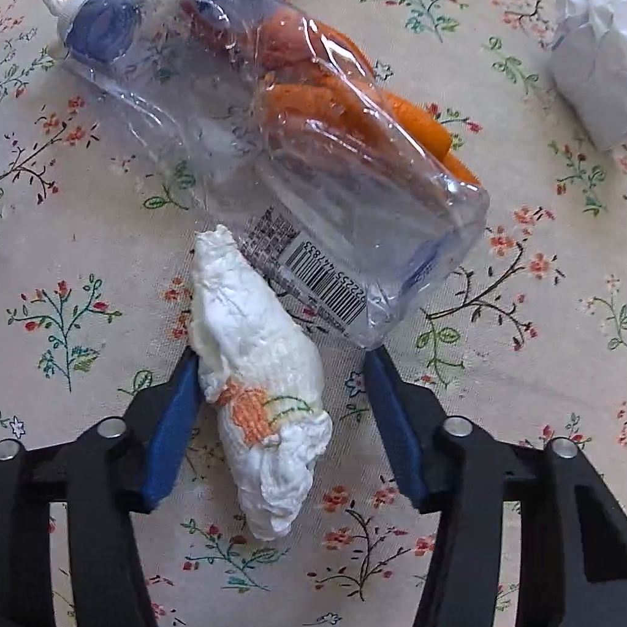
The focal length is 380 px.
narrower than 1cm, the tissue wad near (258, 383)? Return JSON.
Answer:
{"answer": false}
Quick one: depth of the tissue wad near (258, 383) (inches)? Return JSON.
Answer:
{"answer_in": 3.7}
